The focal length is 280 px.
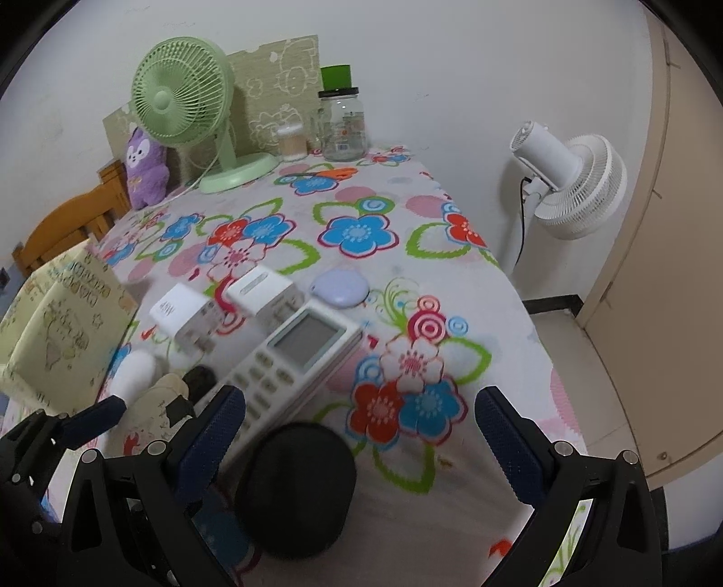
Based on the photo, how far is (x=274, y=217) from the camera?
32.3 cm

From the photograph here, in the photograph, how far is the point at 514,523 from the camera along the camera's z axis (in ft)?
0.314

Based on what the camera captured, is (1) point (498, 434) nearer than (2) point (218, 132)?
Yes

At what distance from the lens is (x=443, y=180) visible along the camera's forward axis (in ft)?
2.072

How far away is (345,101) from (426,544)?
1.794ft

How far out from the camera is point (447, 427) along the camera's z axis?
0.461 feet

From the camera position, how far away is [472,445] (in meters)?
0.131

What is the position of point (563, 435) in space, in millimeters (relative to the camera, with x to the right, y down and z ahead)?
(124, 76, 123)

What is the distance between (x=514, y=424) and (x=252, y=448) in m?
0.124

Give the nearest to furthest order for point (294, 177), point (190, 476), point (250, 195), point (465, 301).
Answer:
1. point (190, 476)
2. point (465, 301)
3. point (250, 195)
4. point (294, 177)

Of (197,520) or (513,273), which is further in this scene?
(513,273)

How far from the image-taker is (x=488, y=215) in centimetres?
70.7

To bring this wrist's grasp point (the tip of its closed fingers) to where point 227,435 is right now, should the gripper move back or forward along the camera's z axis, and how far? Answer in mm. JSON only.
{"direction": "back", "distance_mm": 39}

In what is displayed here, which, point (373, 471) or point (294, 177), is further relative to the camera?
point (294, 177)

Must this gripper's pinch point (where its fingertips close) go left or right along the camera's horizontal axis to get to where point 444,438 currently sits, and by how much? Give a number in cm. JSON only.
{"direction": "right", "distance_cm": 4.6}

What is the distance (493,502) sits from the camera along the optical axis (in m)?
0.107

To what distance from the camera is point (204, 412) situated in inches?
3.34

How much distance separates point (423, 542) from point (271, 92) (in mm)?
713

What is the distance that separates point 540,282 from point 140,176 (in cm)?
132.0

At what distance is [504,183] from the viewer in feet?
2.066

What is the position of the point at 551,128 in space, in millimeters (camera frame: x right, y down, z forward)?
(519, -490, 493)

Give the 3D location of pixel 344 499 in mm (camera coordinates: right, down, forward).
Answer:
(-6, 84, 102)

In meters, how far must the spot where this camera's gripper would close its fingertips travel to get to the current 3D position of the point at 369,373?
0.041

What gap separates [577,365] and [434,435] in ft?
3.789

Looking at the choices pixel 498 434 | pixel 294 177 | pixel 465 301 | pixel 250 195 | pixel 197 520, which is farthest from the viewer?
pixel 294 177

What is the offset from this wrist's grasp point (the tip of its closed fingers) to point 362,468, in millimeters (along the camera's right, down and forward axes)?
(1, 47, 1)

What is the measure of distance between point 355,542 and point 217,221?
1.279 ft
